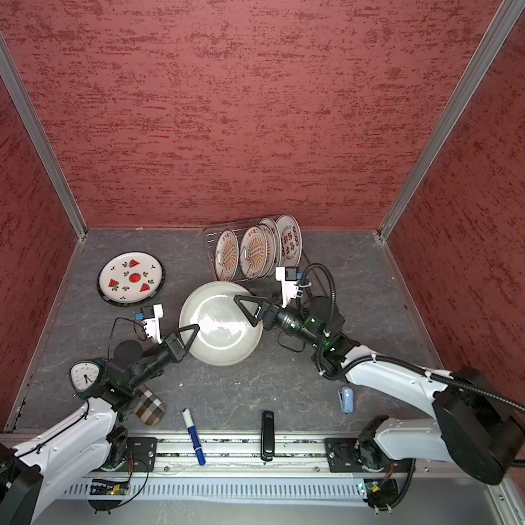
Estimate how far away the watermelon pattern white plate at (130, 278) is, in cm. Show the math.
Edge pixels: (96, 278), (164, 278)
True span ~ 23.1 cm
Span in pixels = 164 - 96 = 68 px
Focal length ~ 320 px
Distance from the camera = focal length * true span / span in pixels = 320 * 23.1 / 68 = 108.7 cm
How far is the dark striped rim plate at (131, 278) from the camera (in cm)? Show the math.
Edge pixels: (96, 278), (166, 278)
True span ~ 23.7 cm
Span in pixels = 166 - 96 = 70 px
Distance from the camera = focal length * true span / span in pixels = 320 * 23.7 / 70 = 108.3 cm
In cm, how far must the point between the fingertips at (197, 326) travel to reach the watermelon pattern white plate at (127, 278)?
40.2
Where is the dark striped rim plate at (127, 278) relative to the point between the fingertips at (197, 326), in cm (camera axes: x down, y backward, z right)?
-10.4, -29.1, -25.7
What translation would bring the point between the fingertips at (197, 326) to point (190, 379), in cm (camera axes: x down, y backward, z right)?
16.5, -8.1, -2.6
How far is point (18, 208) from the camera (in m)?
0.899
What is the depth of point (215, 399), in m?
0.840
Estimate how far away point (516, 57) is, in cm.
73.8
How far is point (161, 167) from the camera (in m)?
1.069
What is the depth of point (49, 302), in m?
1.055
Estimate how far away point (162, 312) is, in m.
0.748
